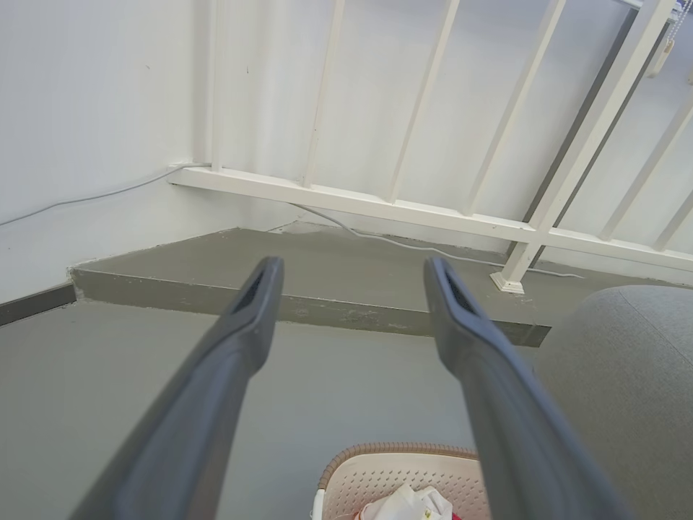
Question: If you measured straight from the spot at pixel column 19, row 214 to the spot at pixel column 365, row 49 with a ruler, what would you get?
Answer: Approx. 73.9 cm

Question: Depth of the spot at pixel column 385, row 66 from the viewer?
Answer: Approx. 81.7 cm

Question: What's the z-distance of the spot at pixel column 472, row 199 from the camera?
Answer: Approx. 79.3 cm

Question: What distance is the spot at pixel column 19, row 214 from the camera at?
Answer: Approx. 51.5 cm

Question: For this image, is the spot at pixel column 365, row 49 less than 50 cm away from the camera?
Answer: No

